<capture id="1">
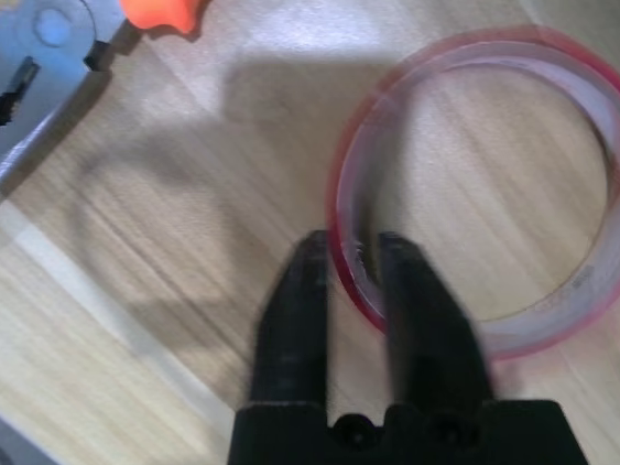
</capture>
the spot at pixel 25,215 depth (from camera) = 11.7 cm
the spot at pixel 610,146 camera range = 11.1 cm
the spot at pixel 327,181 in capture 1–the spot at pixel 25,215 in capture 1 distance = 8.1 cm
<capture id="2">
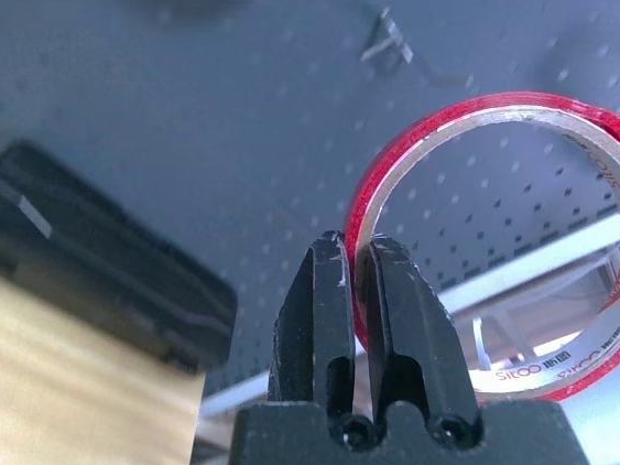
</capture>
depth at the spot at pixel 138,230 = 32.4 cm
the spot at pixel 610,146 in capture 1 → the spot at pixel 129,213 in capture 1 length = 12.8 cm
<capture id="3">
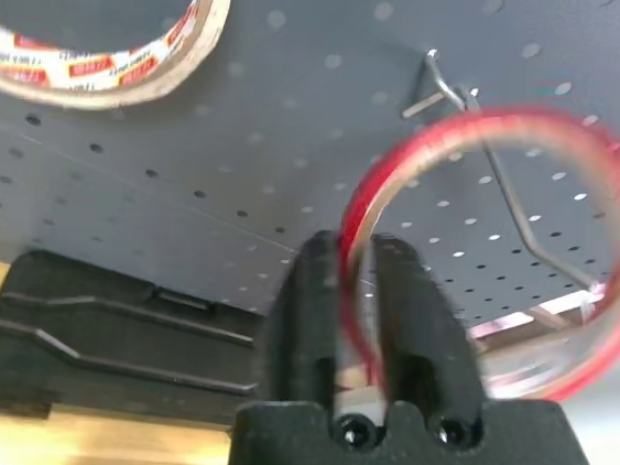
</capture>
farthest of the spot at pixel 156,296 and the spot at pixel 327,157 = the spot at pixel 156,296
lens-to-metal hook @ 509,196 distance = 22.3 cm
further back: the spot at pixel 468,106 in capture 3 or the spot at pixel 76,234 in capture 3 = the spot at pixel 76,234 in capture 3
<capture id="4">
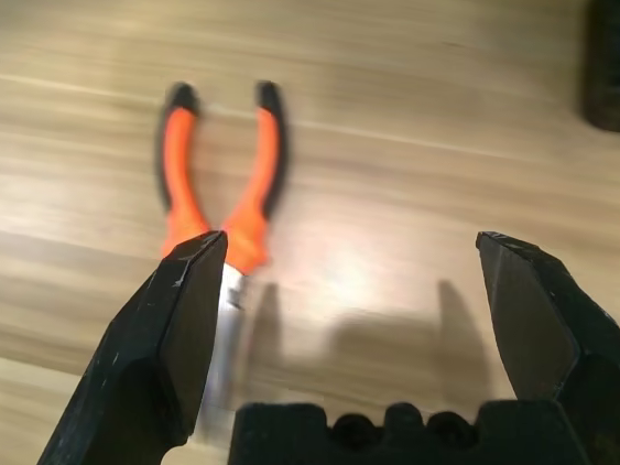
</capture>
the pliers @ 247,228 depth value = 19.4 cm
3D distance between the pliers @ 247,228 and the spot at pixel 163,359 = 11.7 cm
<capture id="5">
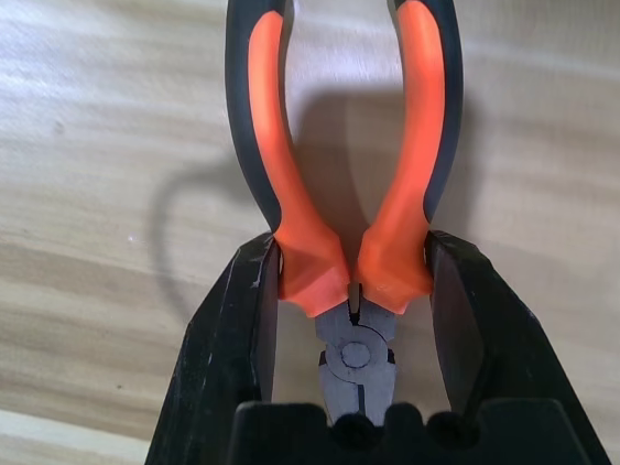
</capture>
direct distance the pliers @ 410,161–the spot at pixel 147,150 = 7.6 cm
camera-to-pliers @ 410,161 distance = 10.6 cm
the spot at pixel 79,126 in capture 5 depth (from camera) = 13.0 cm
